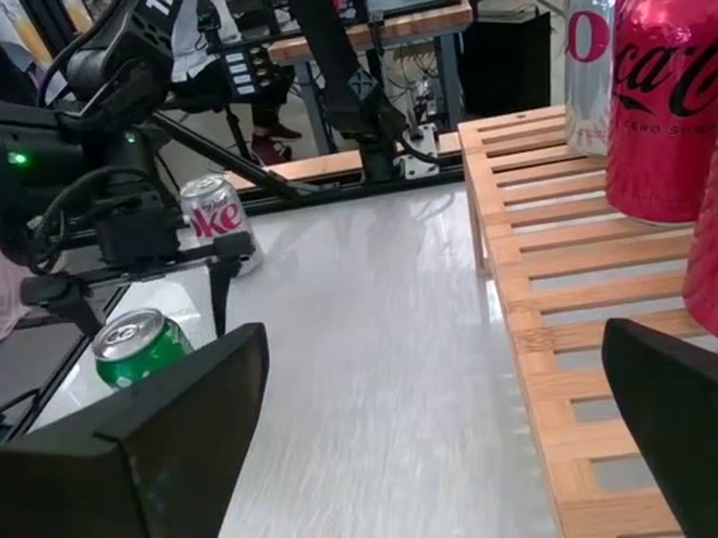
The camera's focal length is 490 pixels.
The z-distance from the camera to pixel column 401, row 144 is 28.0 in.
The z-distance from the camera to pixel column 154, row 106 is 16.5 in.
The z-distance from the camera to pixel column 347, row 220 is 27.8 in.
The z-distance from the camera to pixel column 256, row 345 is 3.9 in.
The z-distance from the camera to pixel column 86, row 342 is 24.1 in.
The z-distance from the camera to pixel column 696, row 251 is 7.5 in.
